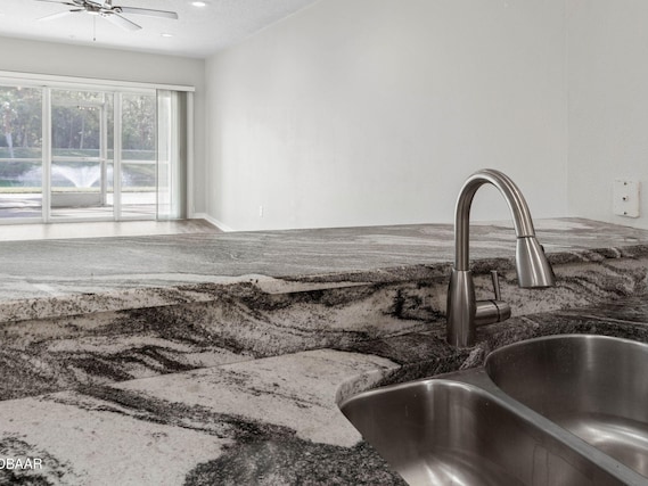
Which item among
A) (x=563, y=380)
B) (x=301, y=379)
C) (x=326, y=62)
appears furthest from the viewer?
(x=326, y=62)

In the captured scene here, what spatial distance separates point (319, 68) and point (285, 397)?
3990 millimetres

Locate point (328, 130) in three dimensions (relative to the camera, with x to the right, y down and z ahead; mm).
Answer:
(37, -927, 4169)

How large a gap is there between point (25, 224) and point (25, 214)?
0.16m

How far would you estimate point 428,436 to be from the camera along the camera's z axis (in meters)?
0.84

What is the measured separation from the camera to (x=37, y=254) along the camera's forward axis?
3.26 feet

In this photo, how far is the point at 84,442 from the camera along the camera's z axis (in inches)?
23.1

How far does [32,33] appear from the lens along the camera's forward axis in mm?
6395

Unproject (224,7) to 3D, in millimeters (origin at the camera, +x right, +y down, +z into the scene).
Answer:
(-964, -2293, 4912)

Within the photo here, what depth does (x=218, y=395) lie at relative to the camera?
0.72 meters

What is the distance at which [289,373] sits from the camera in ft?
2.60

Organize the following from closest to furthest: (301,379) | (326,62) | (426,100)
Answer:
(301,379), (426,100), (326,62)

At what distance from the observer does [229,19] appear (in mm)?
5368

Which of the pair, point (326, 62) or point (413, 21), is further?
point (326, 62)

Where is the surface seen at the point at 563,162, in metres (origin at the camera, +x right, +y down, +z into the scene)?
(0.90, -0.31, 1.93)

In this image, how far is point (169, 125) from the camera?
769 cm

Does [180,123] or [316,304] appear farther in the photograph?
[180,123]

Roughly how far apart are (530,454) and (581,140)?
1432 millimetres

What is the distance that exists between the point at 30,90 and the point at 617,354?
7.85m

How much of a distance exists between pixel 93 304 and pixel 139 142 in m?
7.54

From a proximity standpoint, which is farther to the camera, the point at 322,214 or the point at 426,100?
the point at 322,214

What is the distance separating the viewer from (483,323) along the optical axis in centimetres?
93

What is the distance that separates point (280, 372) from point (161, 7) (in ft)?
16.7
